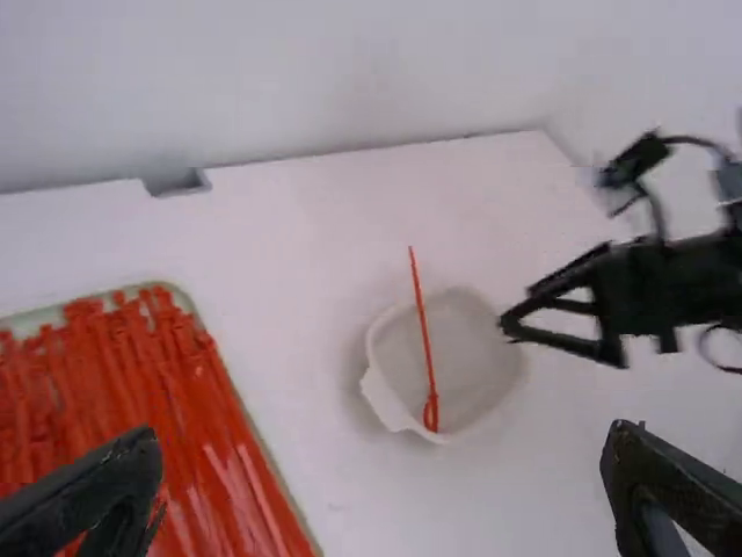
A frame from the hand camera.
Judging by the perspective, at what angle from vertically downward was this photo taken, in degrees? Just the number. 43
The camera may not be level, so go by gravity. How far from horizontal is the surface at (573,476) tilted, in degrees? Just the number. 0
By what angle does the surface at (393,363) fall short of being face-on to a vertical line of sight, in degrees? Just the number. 2
